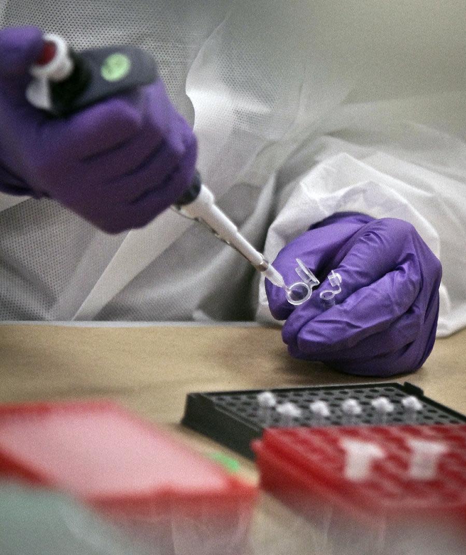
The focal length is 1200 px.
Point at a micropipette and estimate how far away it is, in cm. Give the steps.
Position in the image: (117, 76)
Opposite edges: (44, 37), (304, 301)
Size in pixels = sqrt((304 - 44)^2 + (301 - 37)^2) = 371 px
Actual size ≈ 22.0 cm
Depth = focal length * actual size / size in pixels = 1200 * 22.0 / 371 = 71.2 cm
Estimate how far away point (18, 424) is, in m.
0.713
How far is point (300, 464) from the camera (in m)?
0.690
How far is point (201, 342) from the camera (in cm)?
103.2
